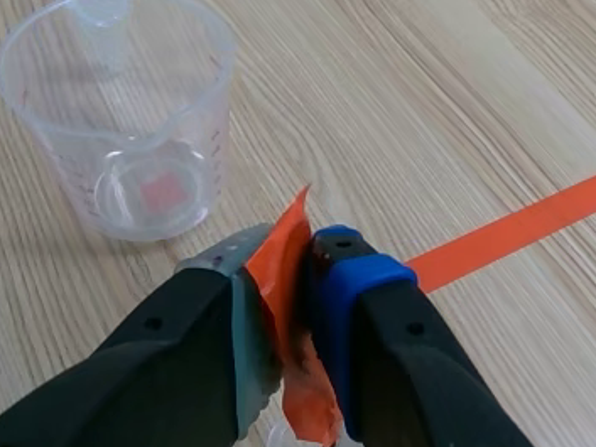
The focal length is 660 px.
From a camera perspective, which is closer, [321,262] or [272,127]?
[321,262]

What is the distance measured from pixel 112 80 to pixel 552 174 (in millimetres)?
253

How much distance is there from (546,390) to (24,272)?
0.812ft

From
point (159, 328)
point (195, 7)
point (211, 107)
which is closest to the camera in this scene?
point (159, 328)

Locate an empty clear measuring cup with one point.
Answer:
[139, 110]

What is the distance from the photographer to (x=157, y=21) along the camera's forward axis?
1.084 ft

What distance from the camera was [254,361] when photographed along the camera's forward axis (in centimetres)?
11.8

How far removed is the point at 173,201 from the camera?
0.314 meters

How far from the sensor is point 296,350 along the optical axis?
12.7 cm

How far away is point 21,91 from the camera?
28.1 centimetres

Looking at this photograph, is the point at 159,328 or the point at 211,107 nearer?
the point at 159,328

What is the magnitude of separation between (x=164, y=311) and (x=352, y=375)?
3.2cm

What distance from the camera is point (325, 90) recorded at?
0.388 metres

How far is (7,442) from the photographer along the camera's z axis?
69mm

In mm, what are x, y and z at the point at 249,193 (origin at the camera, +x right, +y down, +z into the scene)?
(-25, -16, 348)

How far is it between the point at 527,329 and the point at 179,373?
0.250m

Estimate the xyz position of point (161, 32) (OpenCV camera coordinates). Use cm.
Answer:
(-6.8, -9.6, 34.1)

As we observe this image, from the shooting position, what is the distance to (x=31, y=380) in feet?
0.954
